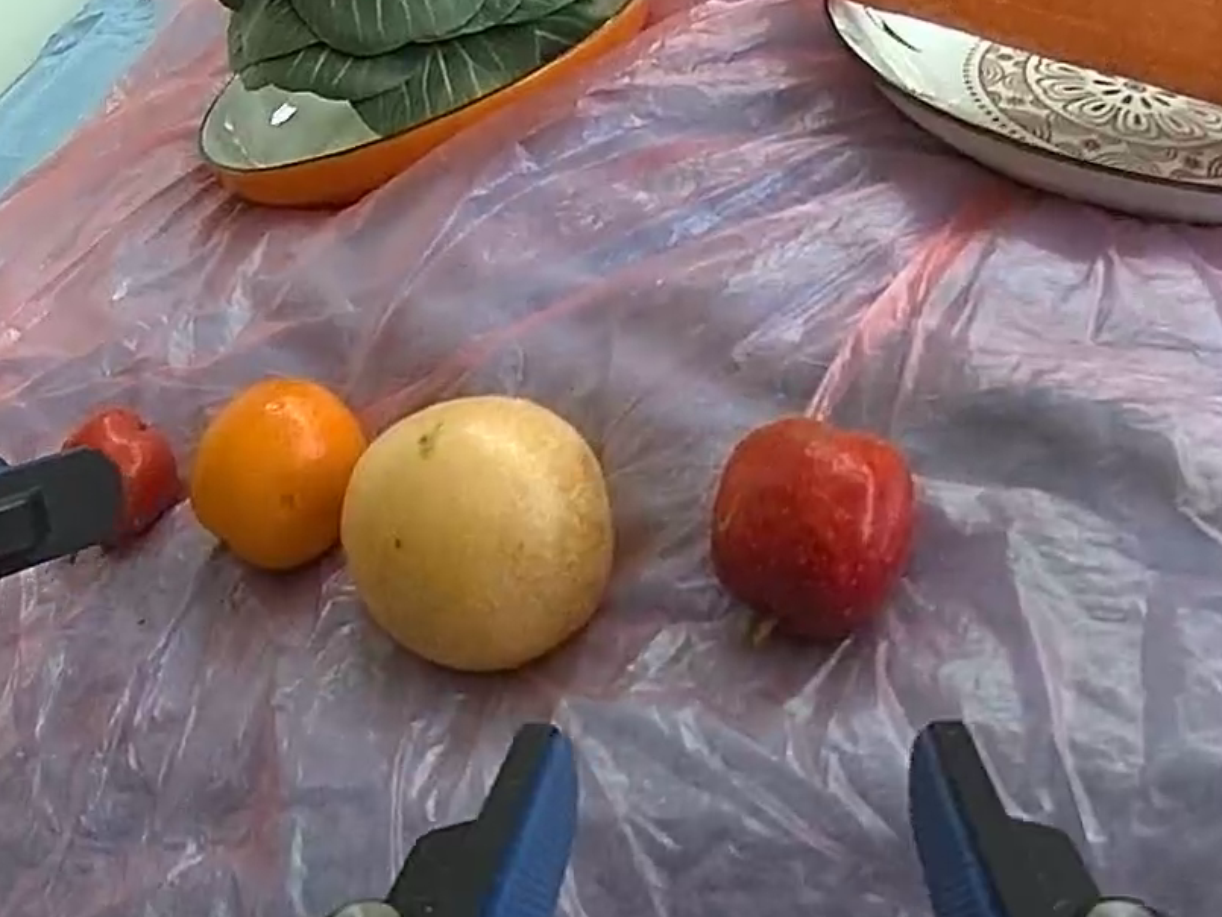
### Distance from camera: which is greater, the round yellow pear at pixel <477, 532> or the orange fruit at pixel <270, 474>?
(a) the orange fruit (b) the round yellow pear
a

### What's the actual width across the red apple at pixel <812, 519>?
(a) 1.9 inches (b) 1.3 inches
b

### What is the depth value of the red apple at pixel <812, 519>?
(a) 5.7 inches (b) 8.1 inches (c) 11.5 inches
a

